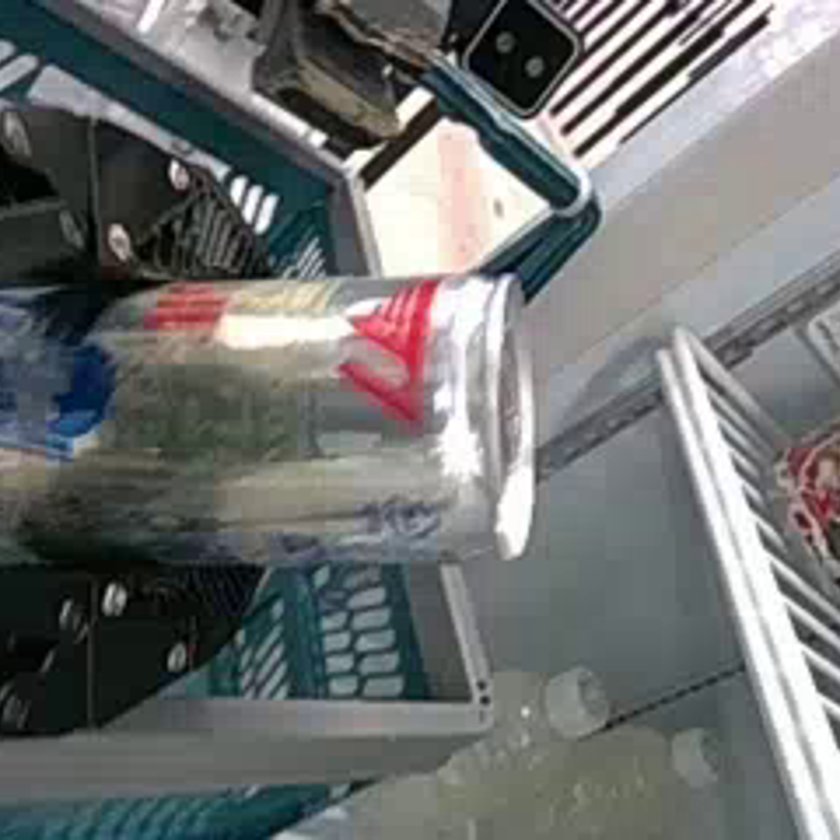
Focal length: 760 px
Operator: Hey, quick question: would the lid at (575,705) be too wide for the gripper if the fingers open to 4 centimeters? (Y/N)
Robot: N
Operator: With the camera as the reference point, is the can at (274,421) closer or farther than the lid at (575,705)?
Robot: closer
Operator: Relative to the can at (274,421), tell me if the lid at (575,705) is right or left in the image.
Robot: right
